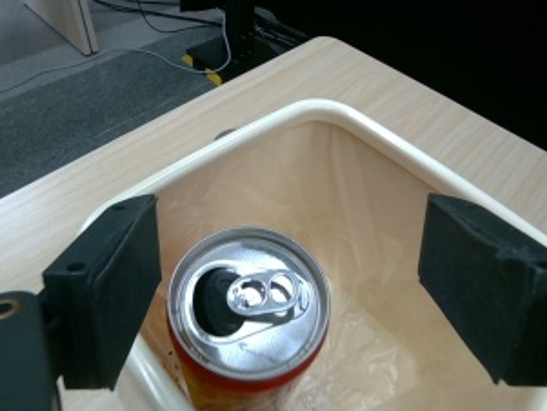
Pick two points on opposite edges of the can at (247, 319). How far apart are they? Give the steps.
True span ≈ 5.2 cm
Opposite edges: (168, 319), (328, 319)
Apparent span = 328 − 168 = 160 px
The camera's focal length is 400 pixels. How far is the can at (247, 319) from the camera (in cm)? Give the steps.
Distance from the camera = focal length × true span / apparent span = 400 × 5.2 / 160 = 13.0 cm
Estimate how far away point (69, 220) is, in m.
0.32
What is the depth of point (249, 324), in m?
0.13
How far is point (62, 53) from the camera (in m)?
1.52
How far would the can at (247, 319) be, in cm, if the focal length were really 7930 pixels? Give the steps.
Distance from the camera = focal length × true span / apparent span = 7930 × 5.2 / 160 = 257.7 cm
